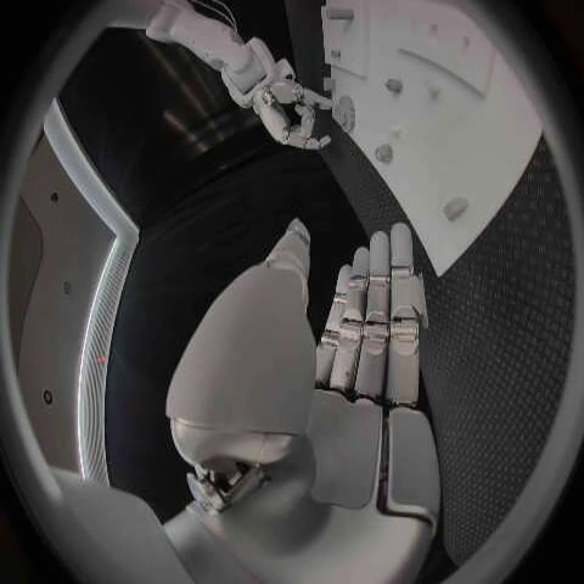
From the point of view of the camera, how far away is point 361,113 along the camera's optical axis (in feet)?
0.72

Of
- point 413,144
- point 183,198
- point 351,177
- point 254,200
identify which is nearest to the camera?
point 413,144

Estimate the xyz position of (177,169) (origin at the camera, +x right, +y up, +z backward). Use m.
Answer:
(-1.249, 1.015, -1.311)

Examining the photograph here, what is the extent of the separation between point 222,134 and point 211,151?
18.6cm

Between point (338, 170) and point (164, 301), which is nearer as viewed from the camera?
point (338, 170)

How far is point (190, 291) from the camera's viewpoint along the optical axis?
90.9cm

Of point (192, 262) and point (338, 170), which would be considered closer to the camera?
point (338, 170)

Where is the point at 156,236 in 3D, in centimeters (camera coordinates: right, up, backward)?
(-148.7, 45.7, -137.0)

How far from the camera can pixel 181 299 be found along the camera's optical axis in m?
0.90

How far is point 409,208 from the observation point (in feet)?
0.63

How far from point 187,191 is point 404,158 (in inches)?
81.98

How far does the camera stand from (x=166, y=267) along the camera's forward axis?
108.5 centimetres

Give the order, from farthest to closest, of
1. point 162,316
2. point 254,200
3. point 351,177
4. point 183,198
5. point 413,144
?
1. point 183,198
2. point 254,200
3. point 162,316
4. point 351,177
5. point 413,144

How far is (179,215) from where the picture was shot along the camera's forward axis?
1413mm

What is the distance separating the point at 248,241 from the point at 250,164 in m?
1.00

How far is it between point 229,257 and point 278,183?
651mm

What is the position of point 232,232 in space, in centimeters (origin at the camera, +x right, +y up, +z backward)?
(-42.3, 30.9, -105.4)

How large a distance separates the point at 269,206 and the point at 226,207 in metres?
0.40

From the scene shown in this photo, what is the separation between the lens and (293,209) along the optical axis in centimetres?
102.3

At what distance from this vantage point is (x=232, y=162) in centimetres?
149.7

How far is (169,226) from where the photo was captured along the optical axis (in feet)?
4.49

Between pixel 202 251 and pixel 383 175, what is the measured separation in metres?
1.15

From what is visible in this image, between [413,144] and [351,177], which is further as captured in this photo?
[351,177]
